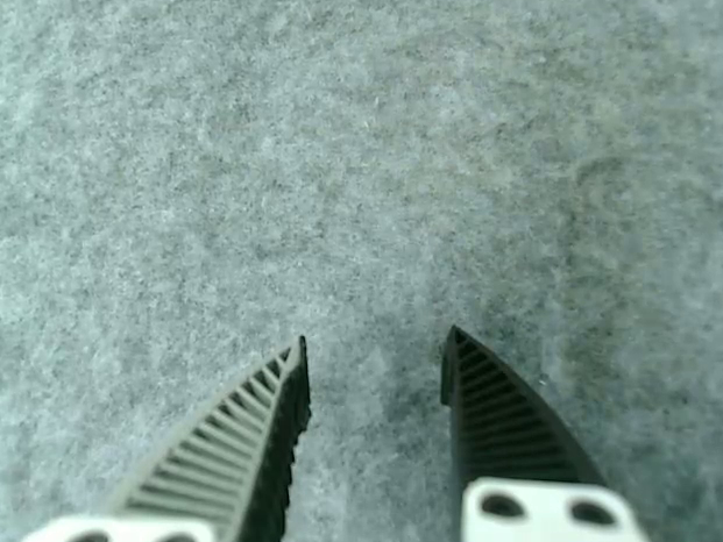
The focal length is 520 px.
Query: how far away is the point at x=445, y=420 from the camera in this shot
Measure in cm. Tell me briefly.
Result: 13 cm from the camera.
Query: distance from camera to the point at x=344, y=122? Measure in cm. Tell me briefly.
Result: About 16 cm.
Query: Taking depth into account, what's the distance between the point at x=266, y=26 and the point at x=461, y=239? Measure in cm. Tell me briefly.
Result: Close to 10 cm.
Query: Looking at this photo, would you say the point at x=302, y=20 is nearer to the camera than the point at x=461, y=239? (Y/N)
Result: N
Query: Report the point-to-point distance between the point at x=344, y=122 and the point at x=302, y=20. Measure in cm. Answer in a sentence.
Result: That's roughly 4 cm.
